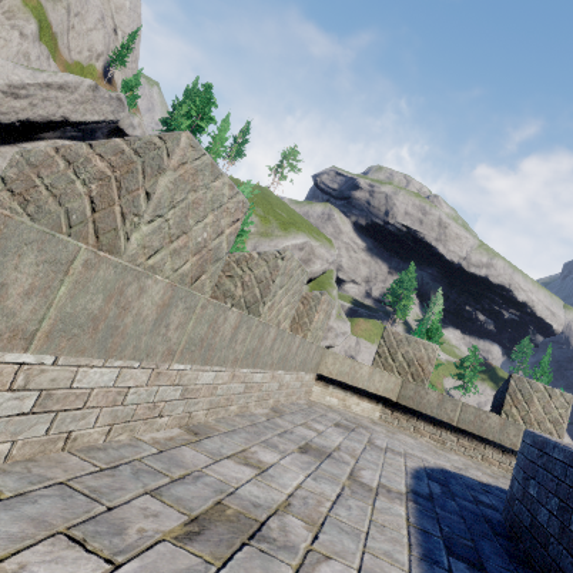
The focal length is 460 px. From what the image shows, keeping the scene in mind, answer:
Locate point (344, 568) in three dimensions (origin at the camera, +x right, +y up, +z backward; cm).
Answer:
(32, -147, -254)

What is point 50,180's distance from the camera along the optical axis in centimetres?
326

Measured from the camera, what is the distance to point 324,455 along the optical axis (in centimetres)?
502

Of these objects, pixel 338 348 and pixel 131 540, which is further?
pixel 338 348

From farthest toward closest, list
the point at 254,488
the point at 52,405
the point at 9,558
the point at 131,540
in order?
the point at 254,488 > the point at 52,405 > the point at 131,540 > the point at 9,558

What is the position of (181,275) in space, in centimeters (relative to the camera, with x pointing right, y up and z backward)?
(-80, 10, -369)

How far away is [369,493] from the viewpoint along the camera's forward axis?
4.19m

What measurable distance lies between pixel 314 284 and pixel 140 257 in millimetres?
62683

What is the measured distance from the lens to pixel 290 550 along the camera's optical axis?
2.48 meters

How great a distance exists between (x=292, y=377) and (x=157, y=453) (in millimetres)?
4301

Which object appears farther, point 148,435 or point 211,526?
point 148,435

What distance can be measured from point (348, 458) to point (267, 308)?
78.6 inches

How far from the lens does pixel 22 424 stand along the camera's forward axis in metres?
2.34

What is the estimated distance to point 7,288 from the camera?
1950 mm

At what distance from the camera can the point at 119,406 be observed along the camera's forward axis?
3.05 metres

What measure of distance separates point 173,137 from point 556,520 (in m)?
4.01

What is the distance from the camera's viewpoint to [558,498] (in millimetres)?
3576

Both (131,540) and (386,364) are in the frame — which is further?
(386,364)

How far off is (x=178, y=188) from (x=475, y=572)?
3.34 meters

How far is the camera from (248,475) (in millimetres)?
3463

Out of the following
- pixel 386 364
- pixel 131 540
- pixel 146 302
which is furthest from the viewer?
pixel 386 364

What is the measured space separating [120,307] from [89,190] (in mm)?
1005

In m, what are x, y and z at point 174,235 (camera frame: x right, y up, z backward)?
(-0.80, 0.38, -3.39)
